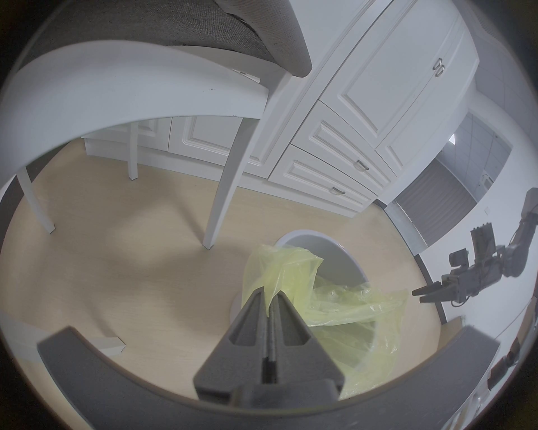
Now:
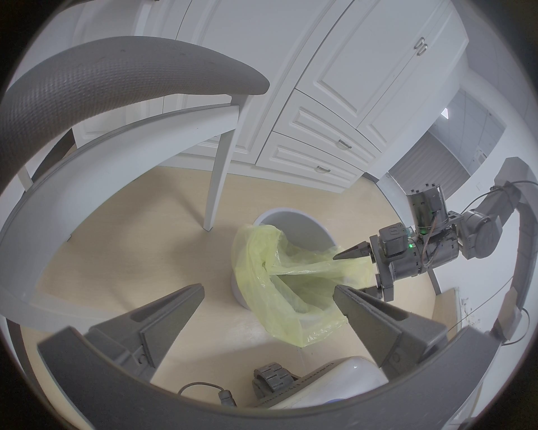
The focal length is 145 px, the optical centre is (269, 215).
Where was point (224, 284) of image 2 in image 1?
[221, 315]
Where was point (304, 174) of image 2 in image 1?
[317, 195]
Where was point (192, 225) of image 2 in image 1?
[190, 240]
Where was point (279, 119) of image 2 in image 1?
[299, 132]
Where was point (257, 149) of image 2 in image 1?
[272, 163]
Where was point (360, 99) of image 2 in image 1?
[381, 119]
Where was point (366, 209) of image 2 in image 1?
[376, 235]
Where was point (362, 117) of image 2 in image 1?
[382, 138]
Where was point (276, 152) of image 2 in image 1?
[291, 168]
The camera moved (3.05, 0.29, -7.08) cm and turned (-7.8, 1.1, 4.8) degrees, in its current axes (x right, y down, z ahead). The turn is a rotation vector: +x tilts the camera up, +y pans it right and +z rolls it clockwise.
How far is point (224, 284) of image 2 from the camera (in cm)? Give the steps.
Same point in image 1: (221, 315)
Lens distortion: too large to triangulate
Depth by eye ≈ 38.5 cm
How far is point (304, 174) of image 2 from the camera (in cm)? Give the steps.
Same point in image 1: (317, 195)
Lens distortion: small
With the camera's turn undone = (317, 195) rotated by (7.8, -1.1, -4.8) degrees = (313, 171)
Parallax in x = 313 - 304 = 9 px, too small to triangulate
Depth by eye ≈ 79.8 cm
